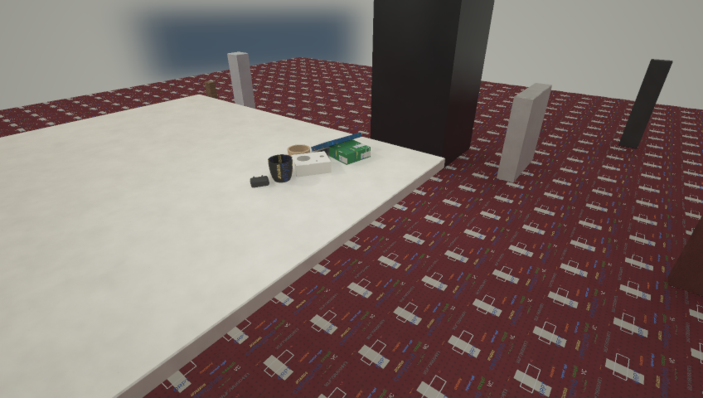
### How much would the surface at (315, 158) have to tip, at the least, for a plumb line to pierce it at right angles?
1 deg

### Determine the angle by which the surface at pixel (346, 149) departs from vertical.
89 deg

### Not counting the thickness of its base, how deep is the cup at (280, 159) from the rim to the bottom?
0.05 m

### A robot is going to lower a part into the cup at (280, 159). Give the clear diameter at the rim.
0.05 m

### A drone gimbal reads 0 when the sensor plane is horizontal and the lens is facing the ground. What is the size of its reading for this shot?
60 deg

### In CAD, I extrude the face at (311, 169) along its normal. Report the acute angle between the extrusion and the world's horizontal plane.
0 deg

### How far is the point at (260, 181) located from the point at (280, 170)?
0.05 m

